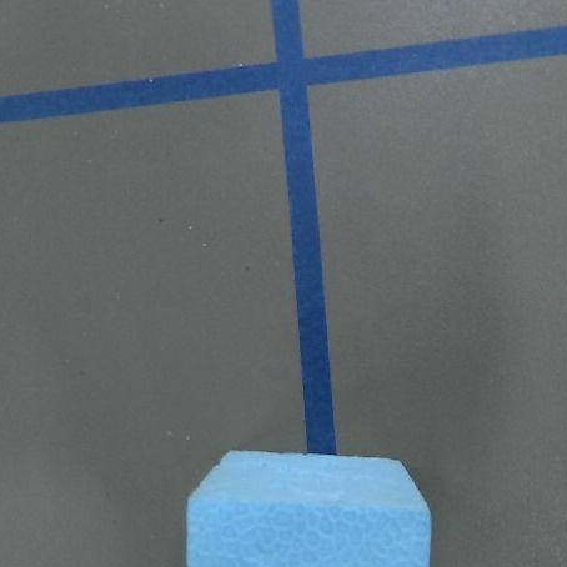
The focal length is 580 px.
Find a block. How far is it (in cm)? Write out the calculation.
Location: (285, 525)
Edge pixels: (187, 525), (430, 525)
Span in the image = 430 - 187 = 243 px
True span: about 5.5 cm
Distance from the camera = focal length * true span / span in the image = 580 * 5.5 / 243 = 13.1 cm
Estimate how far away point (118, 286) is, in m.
0.211
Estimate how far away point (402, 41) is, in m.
0.206
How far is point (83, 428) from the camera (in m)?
0.210
